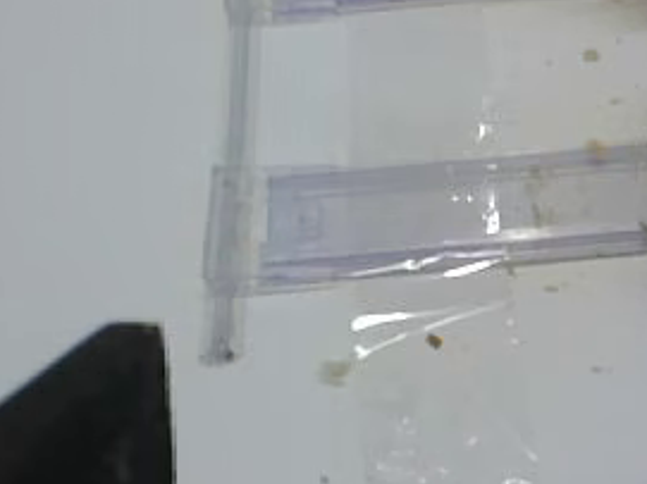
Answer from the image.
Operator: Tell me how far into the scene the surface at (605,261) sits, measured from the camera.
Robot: About 0.326 metres.
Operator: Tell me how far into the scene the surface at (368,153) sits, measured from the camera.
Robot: About 0.359 metres.
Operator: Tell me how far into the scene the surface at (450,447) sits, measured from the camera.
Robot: About 0.307 metres.
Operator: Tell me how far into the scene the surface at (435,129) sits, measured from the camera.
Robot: About 0.359 metres.
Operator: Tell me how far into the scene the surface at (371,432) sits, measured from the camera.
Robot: About 0.313 metres.
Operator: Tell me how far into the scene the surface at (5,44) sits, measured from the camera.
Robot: About 0.406 metres.
